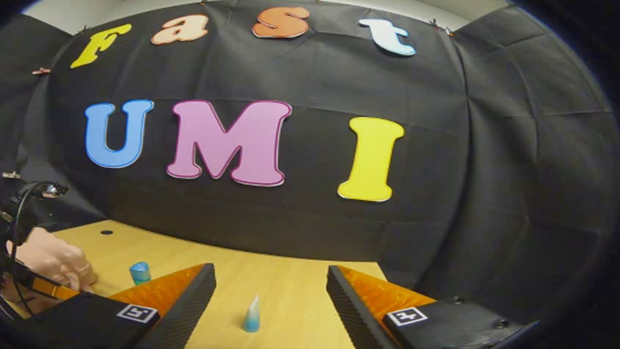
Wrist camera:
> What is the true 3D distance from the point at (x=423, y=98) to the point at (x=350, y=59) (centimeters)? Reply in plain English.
distance from the point at (x=423, y=98) to the point at (x=350, y=59) is roughly 28.8cm
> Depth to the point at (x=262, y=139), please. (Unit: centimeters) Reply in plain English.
From the lens, the point at (x=262, y=139) is about 62.7cm away.
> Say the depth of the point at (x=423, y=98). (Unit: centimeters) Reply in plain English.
In camera coordinates, the point at (x=423, y=98) has a depth of 64.9cm.
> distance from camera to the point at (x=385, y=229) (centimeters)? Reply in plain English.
In this image, the depth of the point at (x=385, y=229) is roughly 68.9cm.
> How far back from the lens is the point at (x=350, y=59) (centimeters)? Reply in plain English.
The point at (x=350, y=59) appears at a camera distance of 62.4cm.
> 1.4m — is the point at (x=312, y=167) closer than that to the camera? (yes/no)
Yes
